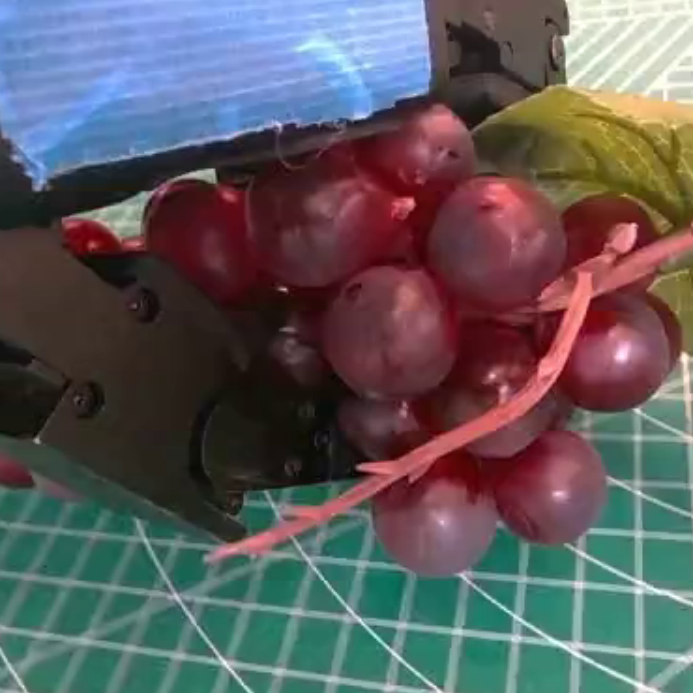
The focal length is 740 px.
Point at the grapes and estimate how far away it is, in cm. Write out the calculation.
Location: (437, 328)
Edges: (321, 332), (457, 332)
Size in the image = 457 - 321 = 136 px
True size ~ 1.8 cm
Depth = focal length * true size / size in the image = 740 * 1.8 / 136 = 9.8 cm
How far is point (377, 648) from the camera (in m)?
0.118
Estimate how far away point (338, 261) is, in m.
0.096
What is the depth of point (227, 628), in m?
0.125
